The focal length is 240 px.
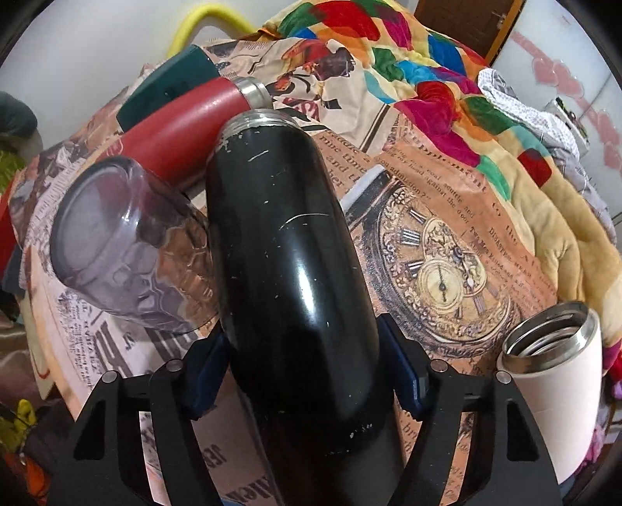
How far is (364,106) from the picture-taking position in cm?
29.6

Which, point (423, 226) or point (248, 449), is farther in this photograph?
point (423, 226)

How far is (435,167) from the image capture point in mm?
265

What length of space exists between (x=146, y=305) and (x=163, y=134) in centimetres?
9.5

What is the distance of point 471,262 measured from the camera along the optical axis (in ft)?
0.467

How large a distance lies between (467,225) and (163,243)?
314 millimetres

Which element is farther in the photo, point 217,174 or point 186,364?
point 217,174

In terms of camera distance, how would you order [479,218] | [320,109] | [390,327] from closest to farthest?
[390,327]
[479,218]
[320,109]

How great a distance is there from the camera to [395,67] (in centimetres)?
39.8

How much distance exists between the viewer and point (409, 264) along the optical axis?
0.141 meters

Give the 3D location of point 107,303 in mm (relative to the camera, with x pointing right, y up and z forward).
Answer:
(-74, -17, 68)

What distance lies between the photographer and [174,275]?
85mm

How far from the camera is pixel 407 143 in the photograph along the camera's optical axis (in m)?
0.286

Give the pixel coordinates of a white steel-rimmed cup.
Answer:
(556, 381)

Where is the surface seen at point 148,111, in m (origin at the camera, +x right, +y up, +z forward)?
(-0.120, 0.112, 0.131)

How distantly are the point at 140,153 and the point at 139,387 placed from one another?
0.118m

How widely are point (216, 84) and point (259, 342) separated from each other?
153 mm

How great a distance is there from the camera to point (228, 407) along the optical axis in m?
0.111

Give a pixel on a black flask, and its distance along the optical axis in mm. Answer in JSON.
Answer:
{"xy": [287, 272], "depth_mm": 81}
